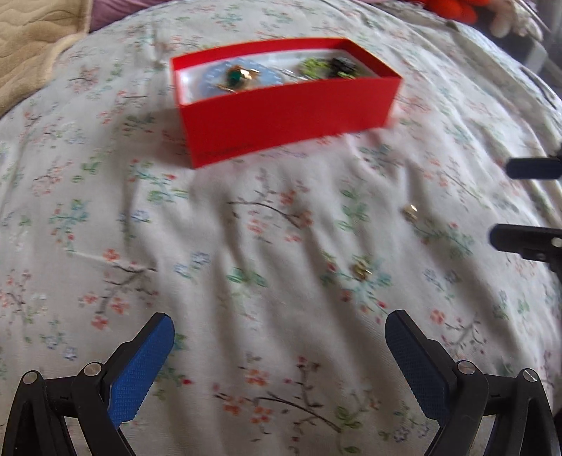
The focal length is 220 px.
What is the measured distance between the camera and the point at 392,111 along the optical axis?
0.751 ft

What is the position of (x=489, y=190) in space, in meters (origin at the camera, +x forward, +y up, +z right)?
(0.187, 0.044, 0.201)

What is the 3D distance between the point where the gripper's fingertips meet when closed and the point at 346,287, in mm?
40

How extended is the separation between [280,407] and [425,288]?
0.11 m

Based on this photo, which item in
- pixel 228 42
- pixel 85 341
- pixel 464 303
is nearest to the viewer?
pixel 85 341

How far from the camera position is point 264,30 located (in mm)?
291

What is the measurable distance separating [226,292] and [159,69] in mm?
285

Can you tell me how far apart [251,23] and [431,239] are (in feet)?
1.24

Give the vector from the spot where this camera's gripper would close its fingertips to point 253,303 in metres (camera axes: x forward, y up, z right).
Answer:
(0.006, -0.002, -0.015)

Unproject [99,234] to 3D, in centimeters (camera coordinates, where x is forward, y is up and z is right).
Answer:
(14.5, 0.1, -12.4)

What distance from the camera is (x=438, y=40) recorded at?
0.33 metres

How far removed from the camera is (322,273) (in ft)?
0.49

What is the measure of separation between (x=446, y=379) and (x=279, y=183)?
0.493 feet

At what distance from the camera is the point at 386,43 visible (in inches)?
12.41

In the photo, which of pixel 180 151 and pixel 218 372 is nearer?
pixel 218 372

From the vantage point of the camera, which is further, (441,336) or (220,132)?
(220,132)

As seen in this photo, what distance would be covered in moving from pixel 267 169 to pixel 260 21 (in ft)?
1.00

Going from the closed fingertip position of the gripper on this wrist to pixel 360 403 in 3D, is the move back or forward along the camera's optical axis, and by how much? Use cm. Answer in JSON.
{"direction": "back", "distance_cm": 2.2}

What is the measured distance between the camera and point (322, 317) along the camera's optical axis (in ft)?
0.44

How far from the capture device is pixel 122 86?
0.23m

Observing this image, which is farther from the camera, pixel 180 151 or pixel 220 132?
pixel 180 151

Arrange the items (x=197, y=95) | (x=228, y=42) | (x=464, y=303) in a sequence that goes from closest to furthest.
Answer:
(x=464, y=303)
(x=197, y=95)
(x=228, y=42)

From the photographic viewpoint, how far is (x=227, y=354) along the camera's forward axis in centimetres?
12.0

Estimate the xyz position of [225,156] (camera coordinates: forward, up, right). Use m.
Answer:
(0.184, 0.060, -0.042)

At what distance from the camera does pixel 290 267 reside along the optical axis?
0.491 feet

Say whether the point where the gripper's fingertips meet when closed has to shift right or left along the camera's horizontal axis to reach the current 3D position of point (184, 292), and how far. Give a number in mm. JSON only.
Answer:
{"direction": "left", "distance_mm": 54}

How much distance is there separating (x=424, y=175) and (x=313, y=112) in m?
0.10
